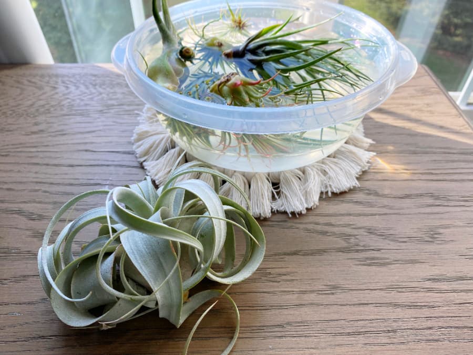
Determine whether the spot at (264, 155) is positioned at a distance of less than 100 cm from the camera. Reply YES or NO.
YES
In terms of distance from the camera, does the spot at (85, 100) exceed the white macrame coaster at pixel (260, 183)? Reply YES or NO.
YES
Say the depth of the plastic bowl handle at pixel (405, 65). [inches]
22.3 in.
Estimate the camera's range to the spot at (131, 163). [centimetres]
Looks like 58.8 cm.
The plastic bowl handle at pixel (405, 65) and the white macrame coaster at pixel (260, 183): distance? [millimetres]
Around 173 mm, point to point.
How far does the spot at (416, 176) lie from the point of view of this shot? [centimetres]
Depth: 58.5 cm.
